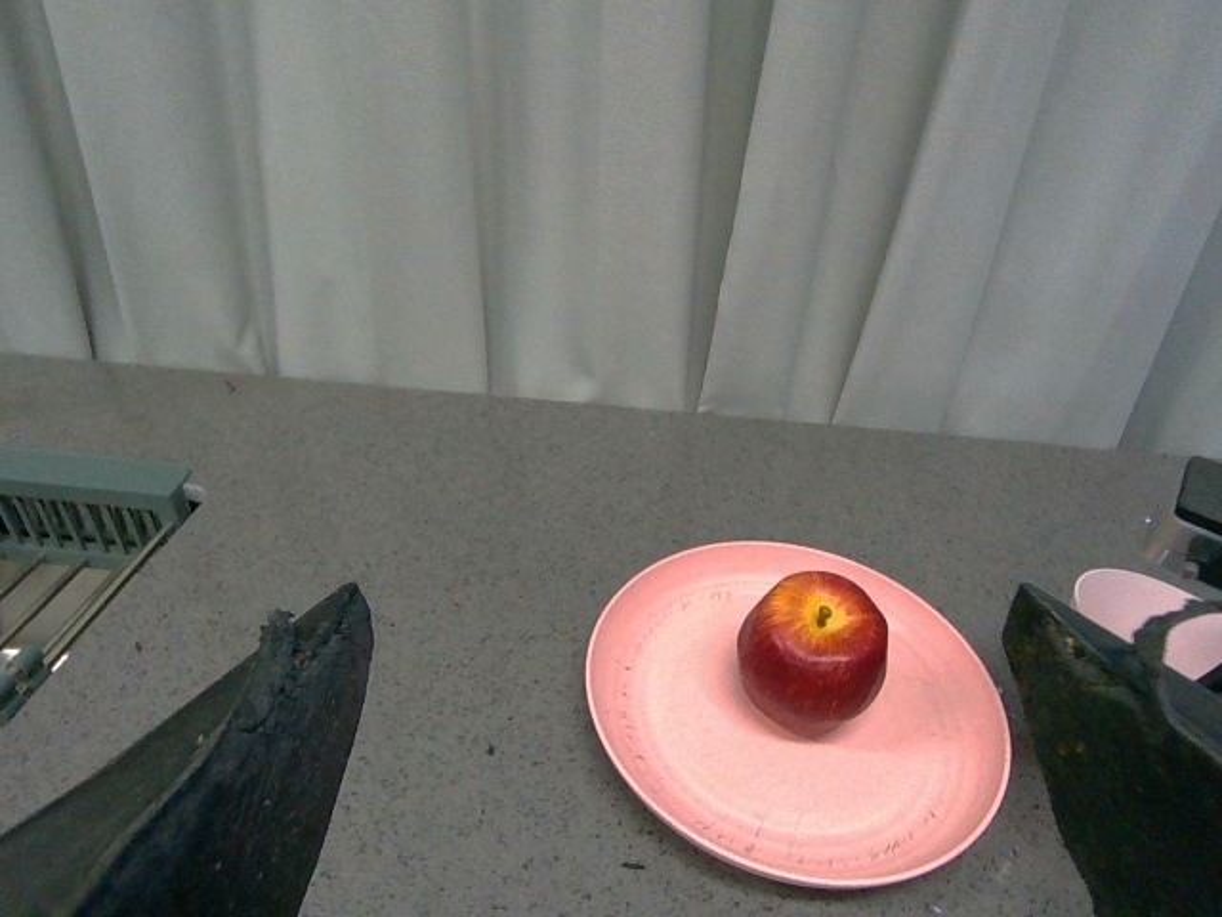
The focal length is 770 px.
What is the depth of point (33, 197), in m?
0.673
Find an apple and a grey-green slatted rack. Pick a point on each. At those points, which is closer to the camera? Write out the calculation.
Apple: pixel (812, 639), depth ~ 38.2 cm
Grey-green slatted rack: pixel (83, 516), depth ~ 60.7 cm
Comparison: 38.2 < 60.7
Answer: apple
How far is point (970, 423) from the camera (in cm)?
71.8
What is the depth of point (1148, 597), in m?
0.446
